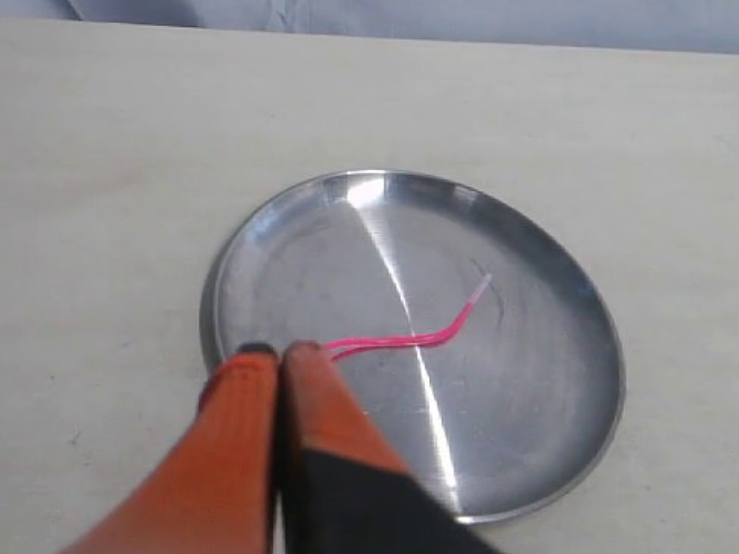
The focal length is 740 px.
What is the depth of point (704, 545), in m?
0.414
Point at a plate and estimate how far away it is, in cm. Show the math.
Position in the image: (501, 416)
Opposite edges: (250, 216), (609, 441)
Size in the image = sqrt((609 - 250)^2 + (441 - 216)^2) = 424 px
Actual size: about 26.2 cm
Distance from the camera = focal length * actual size / size in the image = 740 * 26.2 / 424 = 45.7 cm
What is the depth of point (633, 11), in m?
0.856
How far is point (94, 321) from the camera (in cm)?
47.1
